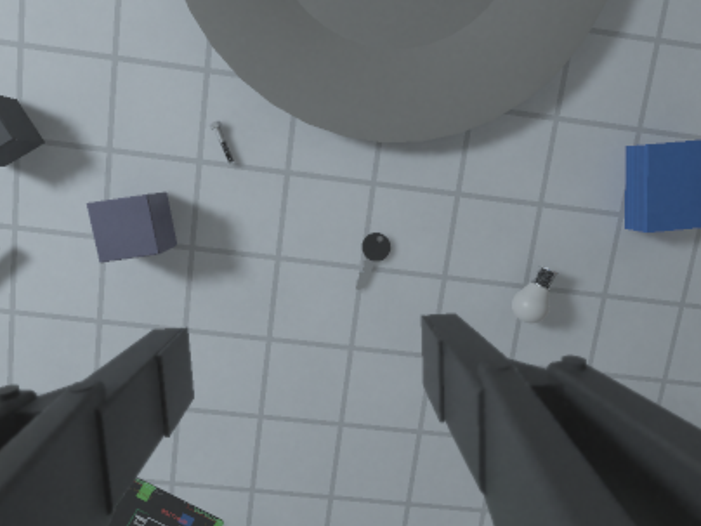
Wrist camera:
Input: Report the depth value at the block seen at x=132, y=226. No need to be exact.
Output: About 24 centimeters.
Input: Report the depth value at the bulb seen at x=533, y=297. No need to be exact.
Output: About 28 centimeters.
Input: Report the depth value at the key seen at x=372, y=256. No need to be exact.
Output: About 29 centimeters.
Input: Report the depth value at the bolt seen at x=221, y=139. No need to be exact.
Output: About 27 centimeters.
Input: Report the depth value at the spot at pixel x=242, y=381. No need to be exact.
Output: About 30 centimeters.
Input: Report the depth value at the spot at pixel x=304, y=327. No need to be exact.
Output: About 30 centimeters.
